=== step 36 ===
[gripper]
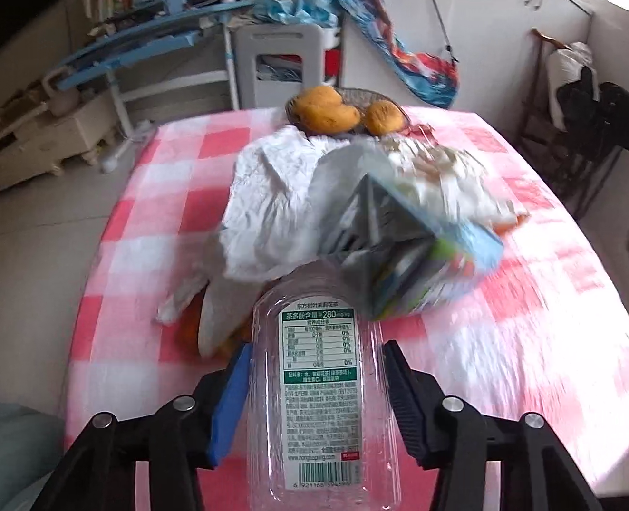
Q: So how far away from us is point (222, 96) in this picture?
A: 123.8 cm
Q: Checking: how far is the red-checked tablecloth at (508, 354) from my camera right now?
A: 15.7 cm
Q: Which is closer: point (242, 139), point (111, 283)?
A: point (111, 283)
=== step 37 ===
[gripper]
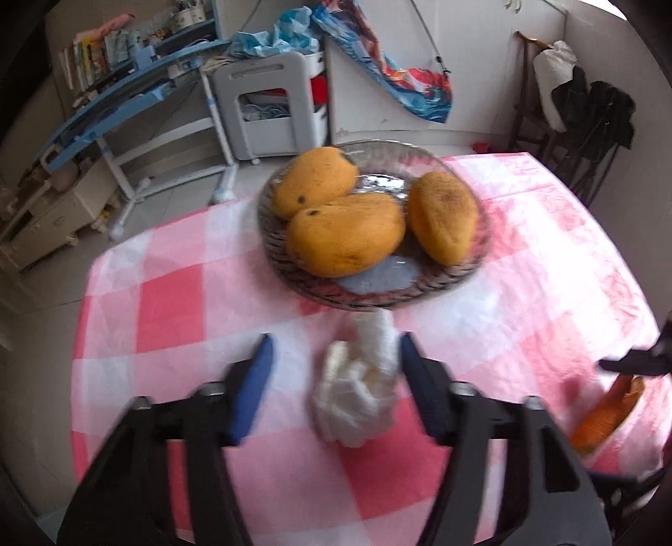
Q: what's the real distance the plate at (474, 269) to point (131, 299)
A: 22.6 cm
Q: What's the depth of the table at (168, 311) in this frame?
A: 13.9 cm
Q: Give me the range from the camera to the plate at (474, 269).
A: 13.1 cm
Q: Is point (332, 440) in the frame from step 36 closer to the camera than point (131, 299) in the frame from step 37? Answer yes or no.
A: yes
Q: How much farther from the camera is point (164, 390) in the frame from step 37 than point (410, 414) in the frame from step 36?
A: 3.7 cm
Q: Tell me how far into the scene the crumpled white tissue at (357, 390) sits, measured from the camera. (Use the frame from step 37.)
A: 9.5 cm
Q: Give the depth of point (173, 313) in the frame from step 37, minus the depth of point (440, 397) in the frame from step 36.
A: 6.3 cm
